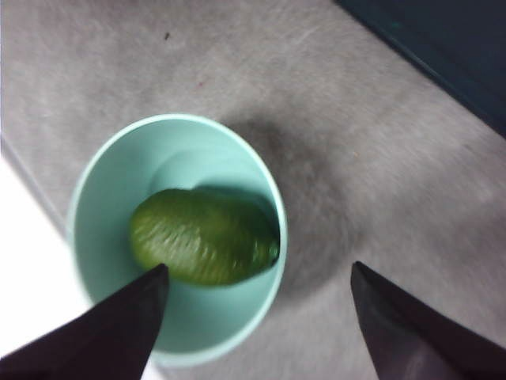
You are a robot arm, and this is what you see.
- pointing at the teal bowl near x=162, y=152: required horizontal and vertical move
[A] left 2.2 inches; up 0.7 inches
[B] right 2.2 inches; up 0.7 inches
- [A]
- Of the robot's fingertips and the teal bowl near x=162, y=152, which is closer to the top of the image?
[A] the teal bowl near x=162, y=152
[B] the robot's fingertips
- [A]
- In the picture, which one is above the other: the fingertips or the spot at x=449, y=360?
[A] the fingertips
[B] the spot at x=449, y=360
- [A]
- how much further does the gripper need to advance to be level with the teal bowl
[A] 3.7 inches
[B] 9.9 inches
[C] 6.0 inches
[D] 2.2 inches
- [A]
